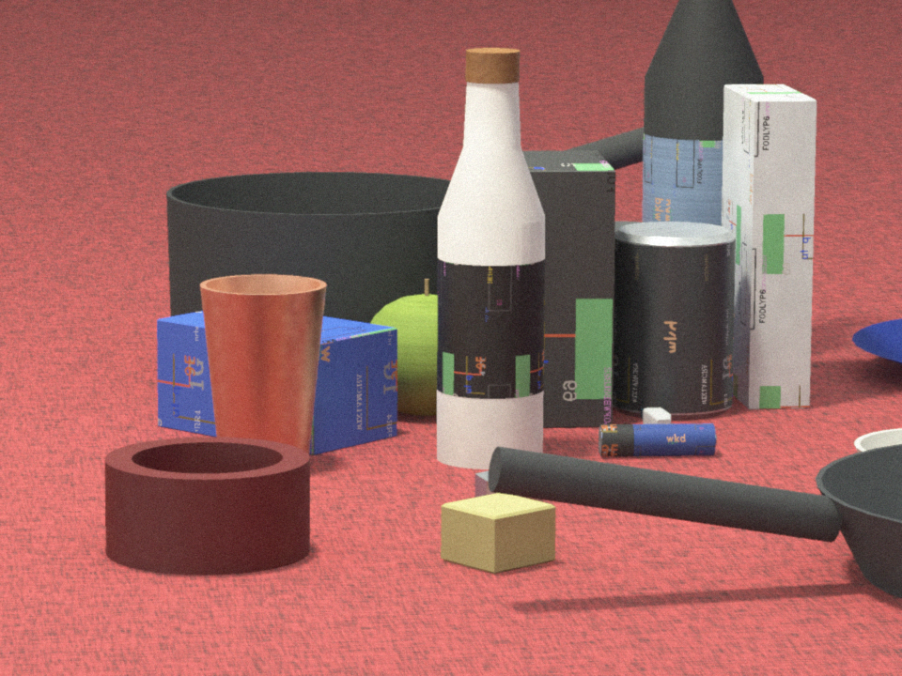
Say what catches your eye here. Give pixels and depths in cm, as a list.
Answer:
- can (674, 319): 215.4 cm

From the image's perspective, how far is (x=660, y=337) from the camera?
2157 millimetres

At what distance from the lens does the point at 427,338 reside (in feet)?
7.02

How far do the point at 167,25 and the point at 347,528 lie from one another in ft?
9.34

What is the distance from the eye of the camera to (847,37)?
4.57m

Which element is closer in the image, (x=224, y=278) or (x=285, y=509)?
(x=285, y=509)

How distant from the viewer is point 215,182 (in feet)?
7.74

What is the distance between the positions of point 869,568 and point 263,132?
1.86m

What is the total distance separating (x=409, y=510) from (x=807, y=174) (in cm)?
39.4

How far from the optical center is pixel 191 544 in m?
1.78

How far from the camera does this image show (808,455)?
2070mm

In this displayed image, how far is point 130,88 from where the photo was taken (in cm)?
393.9

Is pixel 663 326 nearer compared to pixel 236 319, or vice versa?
pixel 236 319

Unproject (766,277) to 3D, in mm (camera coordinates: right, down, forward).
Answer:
(189, -36, 2187)

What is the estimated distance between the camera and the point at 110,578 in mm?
1776

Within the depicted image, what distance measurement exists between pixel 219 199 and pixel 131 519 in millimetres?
598

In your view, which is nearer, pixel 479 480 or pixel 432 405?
pixel 479 480

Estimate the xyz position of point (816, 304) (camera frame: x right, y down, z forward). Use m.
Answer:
(0.259, -0.024, 2.580)
